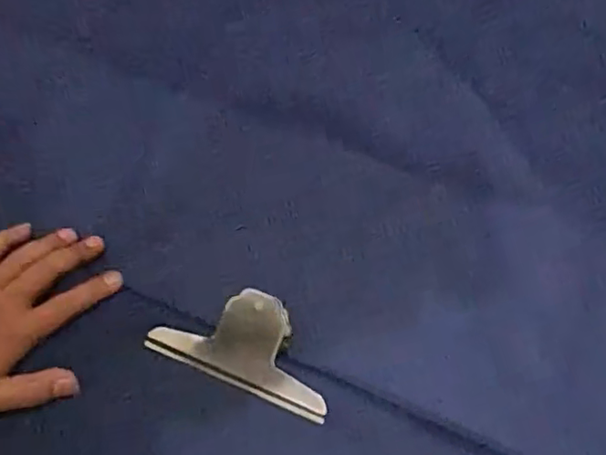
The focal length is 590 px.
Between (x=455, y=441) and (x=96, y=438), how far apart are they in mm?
253

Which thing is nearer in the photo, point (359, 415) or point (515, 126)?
point (359, 415)

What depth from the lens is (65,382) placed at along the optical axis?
424 mm

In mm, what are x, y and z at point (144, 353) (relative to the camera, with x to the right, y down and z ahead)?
(-117, 93, 437)

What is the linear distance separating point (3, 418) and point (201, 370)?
0.14 m

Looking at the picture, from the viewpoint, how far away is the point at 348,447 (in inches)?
15.93

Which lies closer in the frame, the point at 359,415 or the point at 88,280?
the point at 359,415

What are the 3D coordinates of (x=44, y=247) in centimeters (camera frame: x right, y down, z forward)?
(-20.2, 1.5, 46.5)

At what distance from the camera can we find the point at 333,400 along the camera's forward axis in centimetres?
40.9

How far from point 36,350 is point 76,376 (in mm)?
34

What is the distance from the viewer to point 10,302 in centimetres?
43.5

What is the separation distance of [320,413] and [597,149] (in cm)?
30.5

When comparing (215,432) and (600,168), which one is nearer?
(215,432)

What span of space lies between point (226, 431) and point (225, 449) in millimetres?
12

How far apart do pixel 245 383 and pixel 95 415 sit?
0.11 meters

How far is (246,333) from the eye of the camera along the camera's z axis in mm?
426

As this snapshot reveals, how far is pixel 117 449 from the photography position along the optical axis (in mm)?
419

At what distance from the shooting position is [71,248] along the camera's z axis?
1.537 ft

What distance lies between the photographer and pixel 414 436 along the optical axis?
15.90 inches

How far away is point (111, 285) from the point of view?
456 millimetres

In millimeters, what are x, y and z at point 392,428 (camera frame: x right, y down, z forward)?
(63, 140, 406)
